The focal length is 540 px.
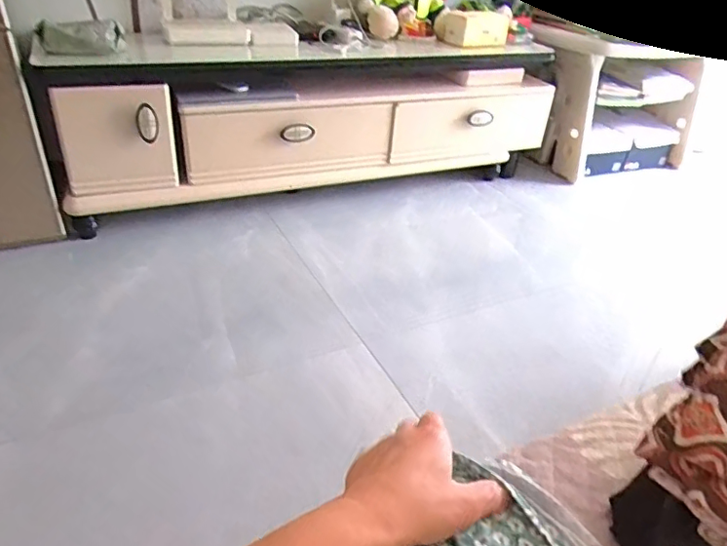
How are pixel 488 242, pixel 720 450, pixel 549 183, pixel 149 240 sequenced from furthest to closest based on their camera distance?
pixel 549 183, pixel 488 242, pixel 149 240, pixel 720 450

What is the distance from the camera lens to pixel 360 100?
1.56 meters

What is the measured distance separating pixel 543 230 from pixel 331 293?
897mm

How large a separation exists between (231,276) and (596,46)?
5.062 ft

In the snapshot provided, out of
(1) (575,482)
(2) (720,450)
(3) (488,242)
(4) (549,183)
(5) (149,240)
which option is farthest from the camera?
(4) (549,183)

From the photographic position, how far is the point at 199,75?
1.35 m

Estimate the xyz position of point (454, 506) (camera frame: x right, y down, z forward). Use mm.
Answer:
(56, 145, 336)

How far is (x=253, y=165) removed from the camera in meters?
1.52

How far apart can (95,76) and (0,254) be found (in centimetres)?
50.7

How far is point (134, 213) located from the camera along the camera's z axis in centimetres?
143.7

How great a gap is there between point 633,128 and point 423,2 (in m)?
1.00

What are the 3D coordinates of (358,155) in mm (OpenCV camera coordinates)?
(-16, -357, 1649)

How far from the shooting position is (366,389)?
1.05 meters

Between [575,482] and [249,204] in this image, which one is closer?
[575,482]

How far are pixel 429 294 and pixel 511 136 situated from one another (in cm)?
81.6

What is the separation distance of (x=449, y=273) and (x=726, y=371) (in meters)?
1.19

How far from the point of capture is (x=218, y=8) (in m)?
1.56

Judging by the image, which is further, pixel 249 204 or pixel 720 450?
pixel 249 204

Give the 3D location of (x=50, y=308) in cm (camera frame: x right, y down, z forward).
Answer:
(-69.8, 7.9, 120.9)

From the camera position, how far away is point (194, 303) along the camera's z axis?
1.23m

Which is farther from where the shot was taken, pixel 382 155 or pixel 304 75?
pixel 382 155

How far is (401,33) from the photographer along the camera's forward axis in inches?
66.67

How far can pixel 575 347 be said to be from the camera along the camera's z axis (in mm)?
1224
